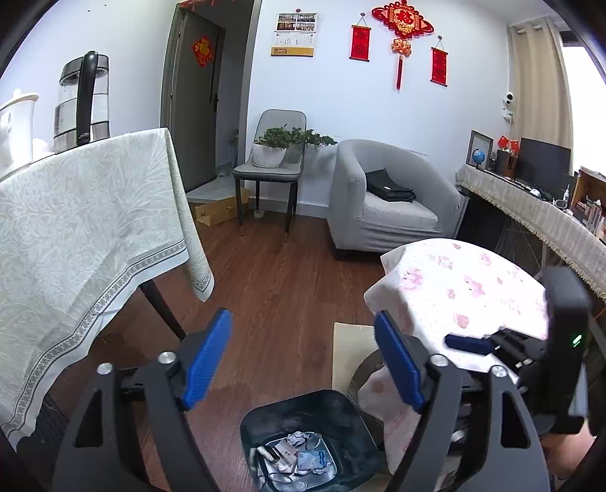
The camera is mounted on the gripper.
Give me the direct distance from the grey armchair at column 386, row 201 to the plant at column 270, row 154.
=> 0.740 m.
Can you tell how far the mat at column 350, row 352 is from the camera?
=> 0.798 m.
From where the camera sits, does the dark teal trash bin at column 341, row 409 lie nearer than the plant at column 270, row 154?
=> Yes.
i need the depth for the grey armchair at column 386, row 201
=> 1.248 m.
